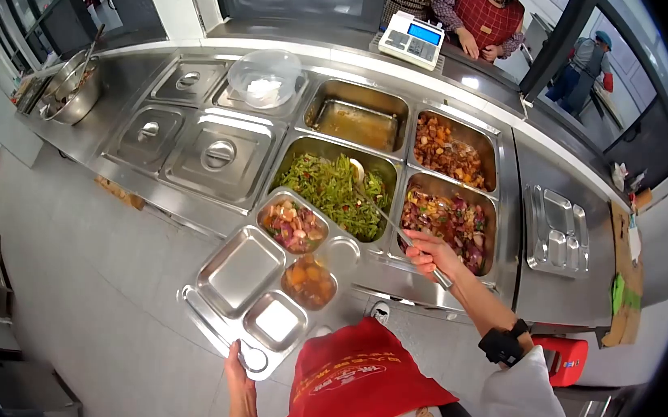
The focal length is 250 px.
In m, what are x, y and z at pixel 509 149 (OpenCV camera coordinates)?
(0.652, -0.209, 0.734)

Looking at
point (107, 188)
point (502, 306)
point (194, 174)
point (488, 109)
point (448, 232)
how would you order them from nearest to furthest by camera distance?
point (502, 306), point (194, 174), point (448, 232), point (488, 109), point (107, 188)

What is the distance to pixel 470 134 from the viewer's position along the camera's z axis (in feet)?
2.607

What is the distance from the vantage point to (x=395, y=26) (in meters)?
0.692

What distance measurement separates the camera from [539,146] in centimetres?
73.2

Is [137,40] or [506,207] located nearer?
[506,207]

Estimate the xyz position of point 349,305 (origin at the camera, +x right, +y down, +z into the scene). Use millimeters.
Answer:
(84, 504, 1223)

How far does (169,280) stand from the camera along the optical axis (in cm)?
133.1

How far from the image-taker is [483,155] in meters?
0.797

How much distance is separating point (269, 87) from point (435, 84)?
0.611 metres

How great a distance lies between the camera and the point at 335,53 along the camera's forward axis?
794 millimetres

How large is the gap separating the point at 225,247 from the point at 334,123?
53.6cm

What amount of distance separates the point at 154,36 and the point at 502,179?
5.581 ft

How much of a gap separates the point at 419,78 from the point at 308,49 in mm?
432

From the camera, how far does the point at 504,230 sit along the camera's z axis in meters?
0.624

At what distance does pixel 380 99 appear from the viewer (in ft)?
2.609

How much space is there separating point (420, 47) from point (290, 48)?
1.571 ft

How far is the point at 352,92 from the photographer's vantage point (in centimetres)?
79.0

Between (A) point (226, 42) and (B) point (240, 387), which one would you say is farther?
(A) point (226, 42)

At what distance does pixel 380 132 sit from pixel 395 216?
350mm

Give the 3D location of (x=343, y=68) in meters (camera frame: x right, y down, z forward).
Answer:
(0.041, -0.502, 0.794)

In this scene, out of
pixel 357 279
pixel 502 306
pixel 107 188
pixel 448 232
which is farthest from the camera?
pixel 107 188

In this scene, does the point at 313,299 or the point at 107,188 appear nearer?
the point at 313,299
